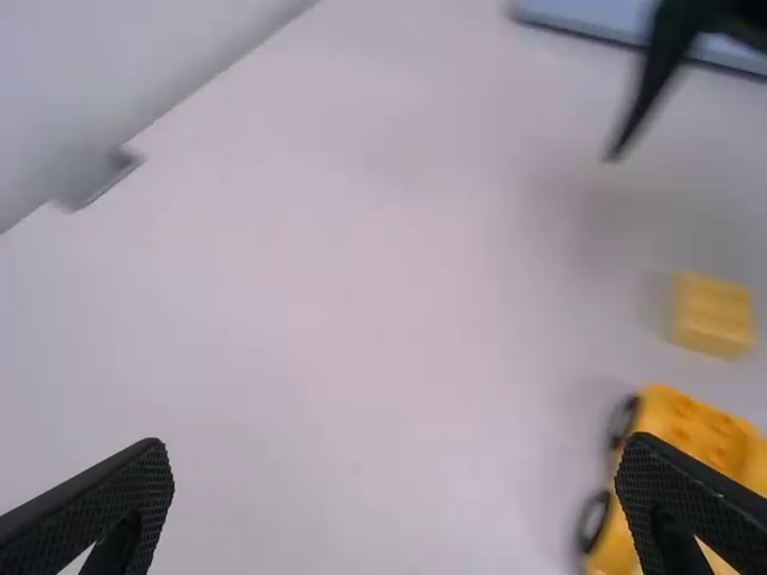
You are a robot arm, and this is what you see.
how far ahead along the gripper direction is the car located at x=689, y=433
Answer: 8.6 centimetres
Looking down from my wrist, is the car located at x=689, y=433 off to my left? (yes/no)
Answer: no
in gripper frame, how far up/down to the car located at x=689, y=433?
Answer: down 7.3 centimetres
